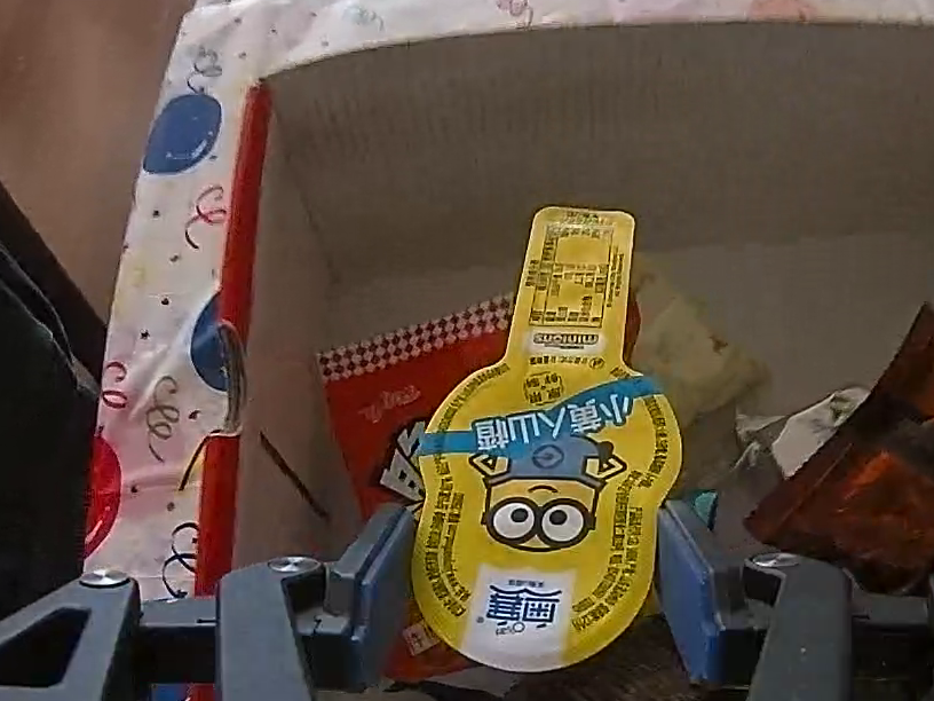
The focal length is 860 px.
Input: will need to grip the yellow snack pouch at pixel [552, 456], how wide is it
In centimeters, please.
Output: 5.0
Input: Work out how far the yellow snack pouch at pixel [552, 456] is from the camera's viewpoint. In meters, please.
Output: 0.166
